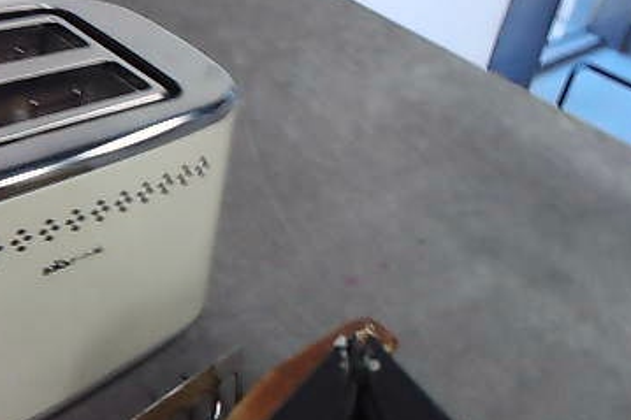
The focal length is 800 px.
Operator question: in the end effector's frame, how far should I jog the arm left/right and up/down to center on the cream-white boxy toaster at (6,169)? Move 0.145 m to the left and 0.031 m down.
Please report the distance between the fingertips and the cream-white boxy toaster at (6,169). 0.249 m from the fingertips.
